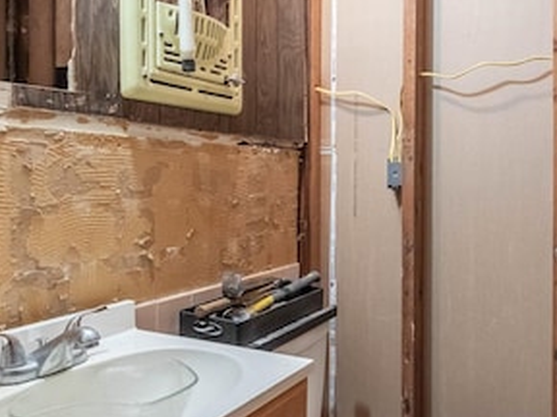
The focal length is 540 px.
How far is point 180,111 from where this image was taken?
4.30 ft

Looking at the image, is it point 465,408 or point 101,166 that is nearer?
point 101,166

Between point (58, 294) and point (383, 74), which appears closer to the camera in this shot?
point (58, 294)

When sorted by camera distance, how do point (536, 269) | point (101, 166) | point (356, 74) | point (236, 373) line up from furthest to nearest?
point (356, 74)
point (536, 269)
point (101, 166)
point (236, 373)

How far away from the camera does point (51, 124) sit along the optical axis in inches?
41.1

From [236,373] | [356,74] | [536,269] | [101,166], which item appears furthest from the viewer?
[356,74]

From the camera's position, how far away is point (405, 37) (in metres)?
1.55

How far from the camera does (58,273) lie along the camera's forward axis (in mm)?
1065

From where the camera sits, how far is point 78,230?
1.09m

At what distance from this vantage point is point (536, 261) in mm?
1429

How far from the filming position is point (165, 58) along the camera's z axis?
1.20m

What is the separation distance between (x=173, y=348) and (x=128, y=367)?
0.27 ft

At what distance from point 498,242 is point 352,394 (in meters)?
0.68

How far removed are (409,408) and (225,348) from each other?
801 millimetres

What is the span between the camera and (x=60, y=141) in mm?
1060

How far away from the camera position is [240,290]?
4.51ft

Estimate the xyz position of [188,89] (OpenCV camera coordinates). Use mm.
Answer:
(-201, -278, 1270)

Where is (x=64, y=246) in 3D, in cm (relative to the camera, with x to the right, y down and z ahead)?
(-40, 7, 107)

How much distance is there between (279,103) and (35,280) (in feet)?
2.90

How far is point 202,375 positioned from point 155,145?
21.5 inches

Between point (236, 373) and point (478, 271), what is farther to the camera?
point (478, 271)

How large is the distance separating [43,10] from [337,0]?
0.93m

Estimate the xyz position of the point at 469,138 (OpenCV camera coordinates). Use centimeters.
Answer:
(57, -21, 153)
